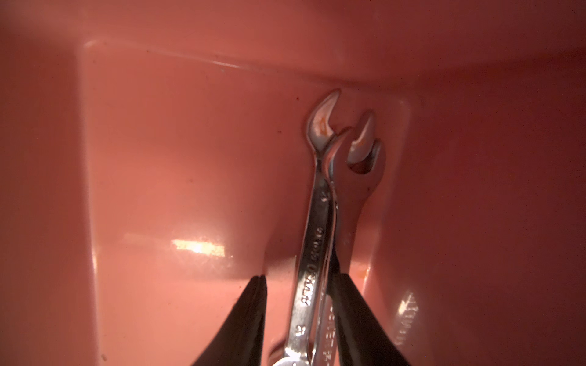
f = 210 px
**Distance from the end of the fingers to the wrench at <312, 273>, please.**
13 millimeters

